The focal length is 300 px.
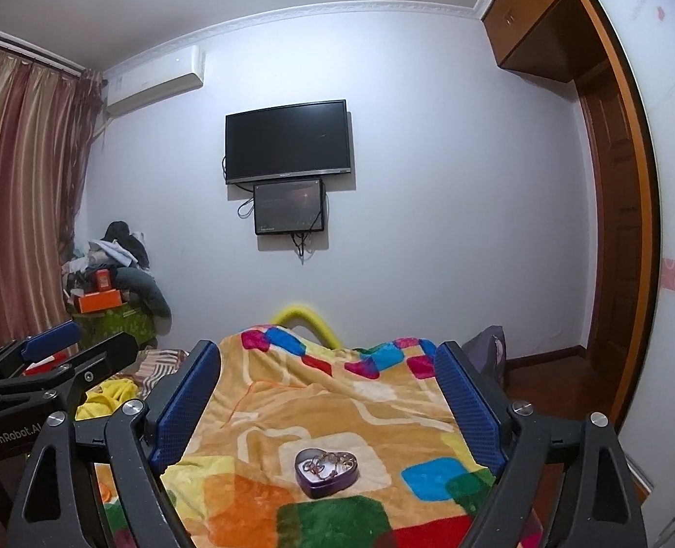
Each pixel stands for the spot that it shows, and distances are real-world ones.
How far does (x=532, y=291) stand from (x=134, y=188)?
2.786 metres

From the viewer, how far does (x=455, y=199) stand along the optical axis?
1.605 meters

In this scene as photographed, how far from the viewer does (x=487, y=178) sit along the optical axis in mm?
1574

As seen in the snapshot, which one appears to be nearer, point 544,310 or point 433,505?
point 433,505

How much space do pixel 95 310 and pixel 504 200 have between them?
8.181 ft

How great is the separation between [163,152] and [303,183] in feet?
3.414

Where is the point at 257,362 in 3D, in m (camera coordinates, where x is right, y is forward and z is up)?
(-0.238, 0.850, -0.264)

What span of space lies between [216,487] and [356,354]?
79.2 cm

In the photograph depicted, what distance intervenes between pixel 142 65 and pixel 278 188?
65.62 inches

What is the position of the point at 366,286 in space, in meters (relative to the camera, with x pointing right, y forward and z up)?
(0.166, 1.711, -0.069)

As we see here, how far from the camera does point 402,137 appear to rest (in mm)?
1575

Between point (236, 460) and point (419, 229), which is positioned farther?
point (419, 229)

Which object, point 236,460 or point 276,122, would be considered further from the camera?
point 276,122

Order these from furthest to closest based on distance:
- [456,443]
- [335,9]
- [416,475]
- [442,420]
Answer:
[335,9], [442,420], [456,443], [416,475]

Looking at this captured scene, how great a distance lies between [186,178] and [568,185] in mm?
2537

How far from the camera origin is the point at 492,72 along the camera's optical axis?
4.794ft

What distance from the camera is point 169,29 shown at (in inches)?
55.34

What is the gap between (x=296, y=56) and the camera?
5.015ft

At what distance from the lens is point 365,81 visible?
1.534 meters

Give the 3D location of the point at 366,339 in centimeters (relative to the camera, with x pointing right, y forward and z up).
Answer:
(17.2, 175.8, -39.1)

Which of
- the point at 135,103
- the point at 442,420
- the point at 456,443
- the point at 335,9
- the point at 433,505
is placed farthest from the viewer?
the point at 135,103

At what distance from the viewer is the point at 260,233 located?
1.634 meters

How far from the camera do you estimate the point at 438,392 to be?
786 mm
